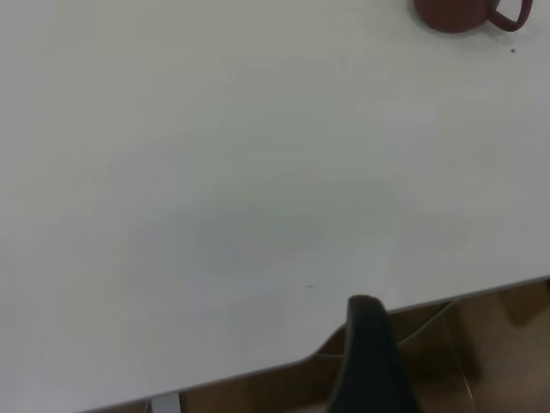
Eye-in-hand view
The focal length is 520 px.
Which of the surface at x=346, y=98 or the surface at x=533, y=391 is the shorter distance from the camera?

surface at x=346, y=98

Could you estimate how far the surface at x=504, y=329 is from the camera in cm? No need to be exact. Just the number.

143

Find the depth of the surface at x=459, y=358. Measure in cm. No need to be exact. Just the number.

140

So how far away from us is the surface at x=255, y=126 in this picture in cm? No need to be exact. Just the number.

54

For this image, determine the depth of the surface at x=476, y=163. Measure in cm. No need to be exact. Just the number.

52

